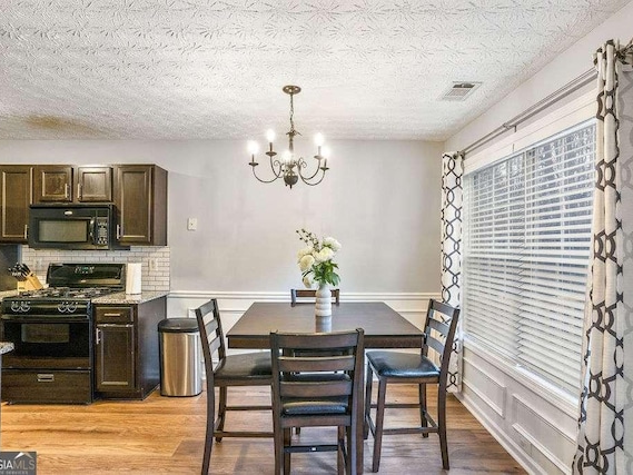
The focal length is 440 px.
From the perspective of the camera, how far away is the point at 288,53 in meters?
2.36

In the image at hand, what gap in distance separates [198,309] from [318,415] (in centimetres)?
94

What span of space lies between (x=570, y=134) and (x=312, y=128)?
2.17 metres

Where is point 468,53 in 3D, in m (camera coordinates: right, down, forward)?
(0.82, -0.99, 2.35)

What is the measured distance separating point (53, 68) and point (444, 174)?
9.74 ft

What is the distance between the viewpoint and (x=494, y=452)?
9.24 feet

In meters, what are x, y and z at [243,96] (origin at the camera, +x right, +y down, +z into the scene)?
(-0.51, -0.99, 3.06)

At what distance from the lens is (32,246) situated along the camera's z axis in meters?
3.97

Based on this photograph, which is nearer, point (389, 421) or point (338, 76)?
point (338, 76)

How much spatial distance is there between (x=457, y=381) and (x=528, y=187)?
1842mm

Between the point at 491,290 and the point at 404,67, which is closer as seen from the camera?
the point at 404,67

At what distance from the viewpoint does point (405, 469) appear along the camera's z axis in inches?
103

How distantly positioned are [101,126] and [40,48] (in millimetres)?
1580

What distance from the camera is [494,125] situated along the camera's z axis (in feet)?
10.4

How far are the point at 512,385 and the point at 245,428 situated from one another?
73.1 inches

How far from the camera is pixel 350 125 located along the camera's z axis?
149 inches

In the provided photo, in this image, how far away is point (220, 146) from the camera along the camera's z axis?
4.34 m

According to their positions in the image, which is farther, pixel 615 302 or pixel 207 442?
pixel 207 442

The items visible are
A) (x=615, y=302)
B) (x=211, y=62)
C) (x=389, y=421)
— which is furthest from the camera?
(x=389, y=421)

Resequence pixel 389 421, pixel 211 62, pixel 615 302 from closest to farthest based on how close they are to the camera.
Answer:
pixel 615 302 < pixel 211 62 < pixel 389 421

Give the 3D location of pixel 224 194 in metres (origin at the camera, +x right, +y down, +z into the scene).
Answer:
(-0.91, -0.43, 4.34)

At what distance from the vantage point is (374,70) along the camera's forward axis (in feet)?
8.45

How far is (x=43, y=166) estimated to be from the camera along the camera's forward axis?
13.2 ft
